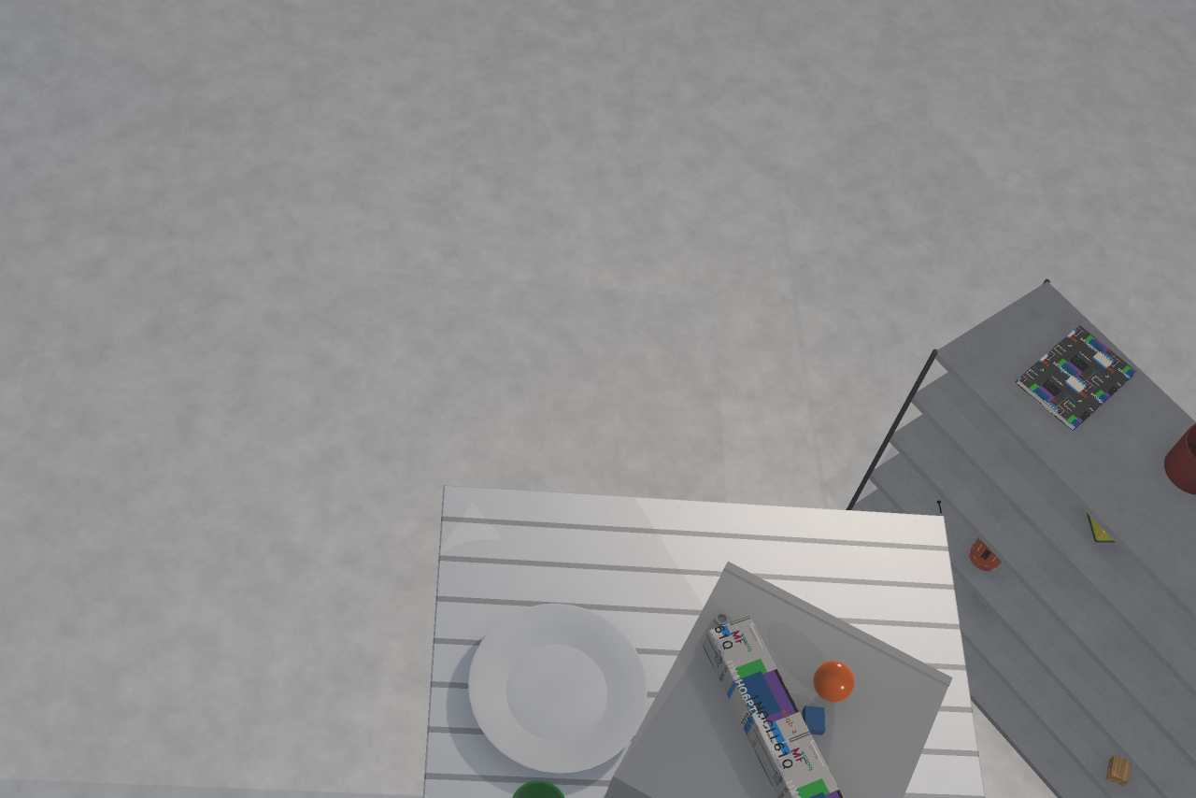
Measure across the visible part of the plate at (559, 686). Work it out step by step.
True size ~ 22.2 cm
Endpoints: (498, 748), (618, 628)
Size in the image = sqrt((618 - 498)**2 + (748 - 628)**2) = 170 px
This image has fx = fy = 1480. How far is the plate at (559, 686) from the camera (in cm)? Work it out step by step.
Depth = focal length * true size / size in the image = 1480 * 22.2 / 170 = 193.3 cm
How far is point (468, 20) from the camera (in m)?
3.691
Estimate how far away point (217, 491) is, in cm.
288.5
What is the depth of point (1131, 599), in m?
2.380
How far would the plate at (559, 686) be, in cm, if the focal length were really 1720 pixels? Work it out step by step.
Depth = focal length * true size / size in the image = 1720 * 22.2 / 170 = 224.6 cm
